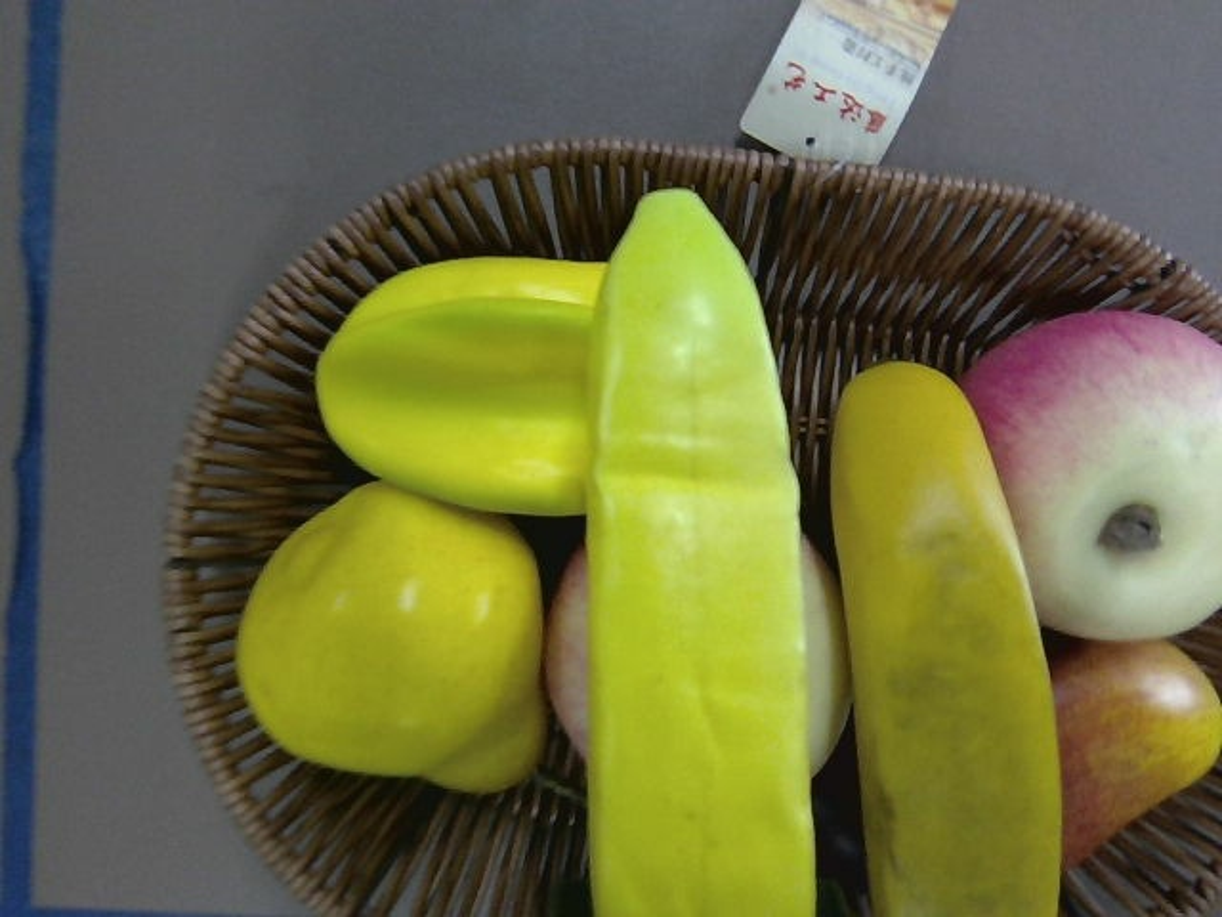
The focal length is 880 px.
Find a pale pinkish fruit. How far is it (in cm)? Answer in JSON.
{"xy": [1096, 405], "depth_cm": 19.8}
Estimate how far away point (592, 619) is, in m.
0.138
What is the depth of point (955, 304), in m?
0.258
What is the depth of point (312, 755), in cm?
20.4
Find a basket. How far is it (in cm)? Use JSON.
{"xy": [875, 262], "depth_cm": 24.8}
